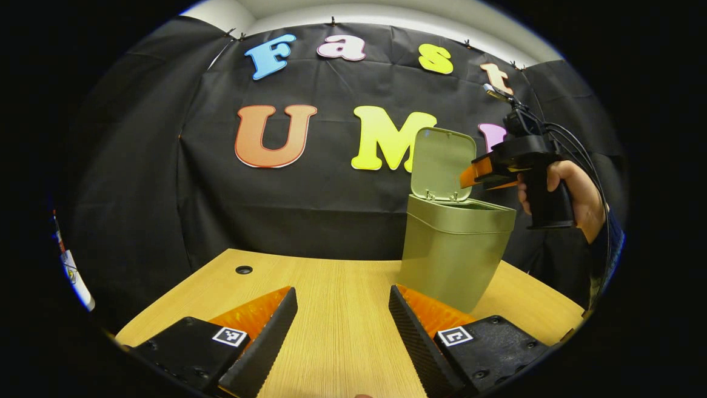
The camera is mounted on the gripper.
distance camera the olive garbage bin seen at (453, 257)
Measure in centimetres. Roughly is fine.
=> 27
distance camera the spot at pixel (193, 250)
Measure in centimetres. Roughly is fine.
=> 57
distance camera the wooden table seen at (331, 351)
Measure in centimetres. Roughly is fine.
=> 23
distance camera the spot at pixel (296, 195)
Measure in centimetres. Roughly is fine.
=> 63
distance camera the spot at pixel (310, 321)
Measure in centimetres. Roughly is fine.
=> 30
distance camera the spot at pixel (242, 276)
Measure in centimetres. Roughly is fine.
=> 43
Of the two, the spot at pixel (435, 327) and the spot at pixel (433, 241), which one is farther back?
=> spot at pixel (433, 241)
How far into the scene is the spot at pixel (487, 121), counting from the camera (centimetres)? Roughly is fine.
=> 67
